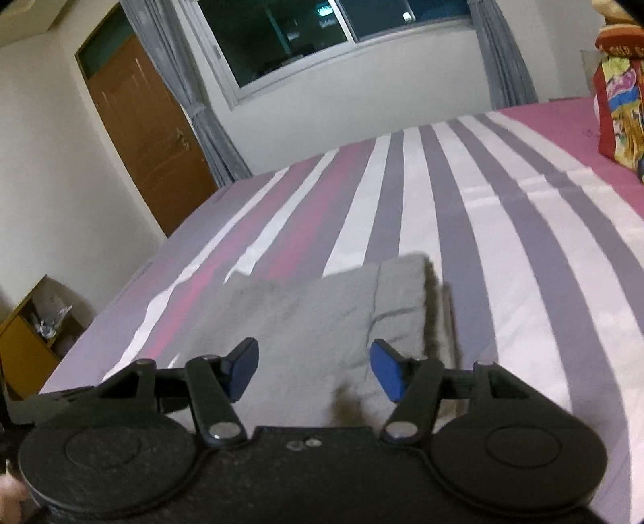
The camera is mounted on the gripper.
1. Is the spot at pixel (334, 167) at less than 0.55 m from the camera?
No
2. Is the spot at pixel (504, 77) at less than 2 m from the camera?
Yes
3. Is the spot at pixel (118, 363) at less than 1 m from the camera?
Yes
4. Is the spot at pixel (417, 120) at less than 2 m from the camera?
Yes
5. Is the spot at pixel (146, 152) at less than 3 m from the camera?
Yes
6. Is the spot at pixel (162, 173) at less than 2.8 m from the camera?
Yes
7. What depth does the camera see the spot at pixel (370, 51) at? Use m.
1.40 m
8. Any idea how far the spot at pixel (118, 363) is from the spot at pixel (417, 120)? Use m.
1.85 m
